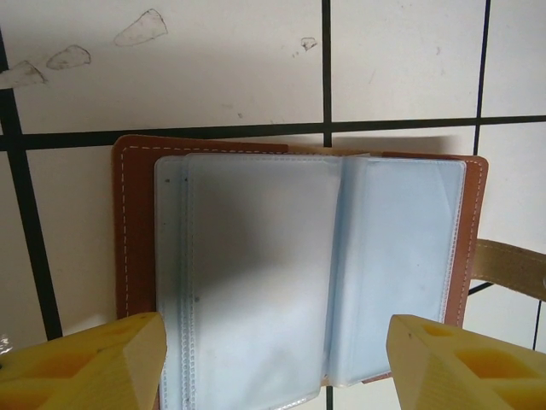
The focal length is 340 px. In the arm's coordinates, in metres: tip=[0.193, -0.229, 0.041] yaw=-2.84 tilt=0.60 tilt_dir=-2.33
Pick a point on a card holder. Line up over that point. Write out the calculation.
Card holder: pixel (290, 256)
Where the gripper would land: (251, 308)
Offset right in the picture ≈ 0.013 m
Offset up in the picture ≈ 0.016 m
Picture right, in the arm's axes = (cos(yaw), sin(yaw)) = (cos(-2.84), sin(-2.84)) = (-0.955, -0.297)
Picture up, in the arm's axes = (-sin(yaw), cos(yaw)) = (0.297, -0.955)
Move = offset right × picture right + offset up × picture up = 0.013 × (-0.955, -0.297) + 0.016 × (0.297, -0.955) = (-0.008, -0.019) m
New position = tip + move = (0.193, -0.229) + (-0.008, -0.019) = (0.185, -0.248) m
Length of the move = √((-0.008)² + (-0.019)²) = 0.021 m
Lined up before the move (within 0.02 m)? 0.021 ≥ 0.02, so no
